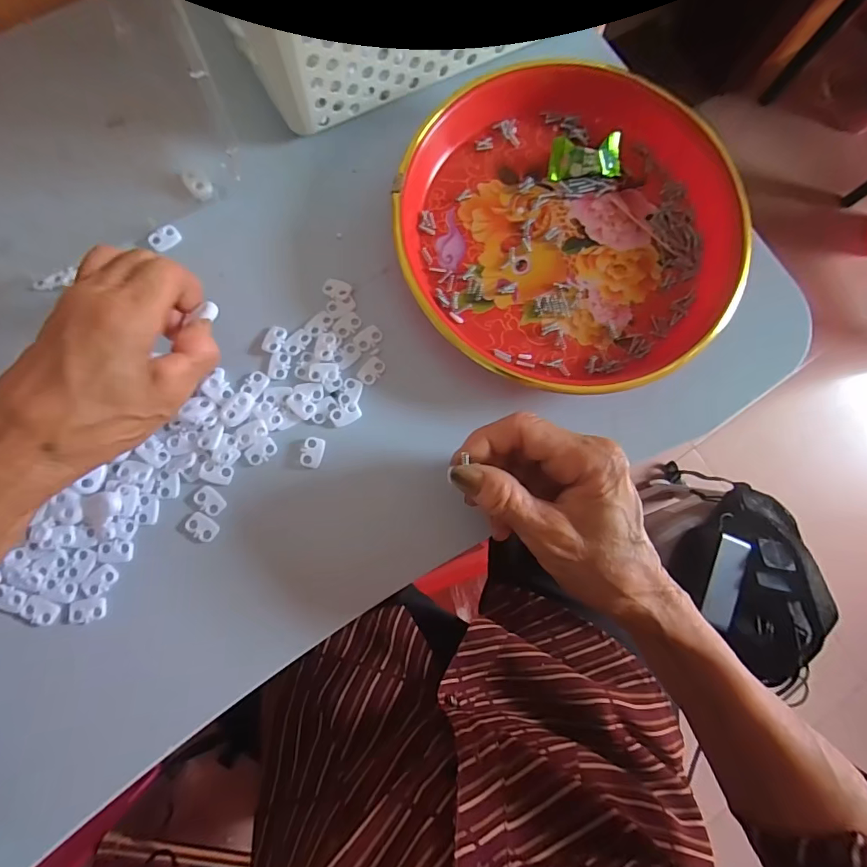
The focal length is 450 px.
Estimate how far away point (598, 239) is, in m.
0.277
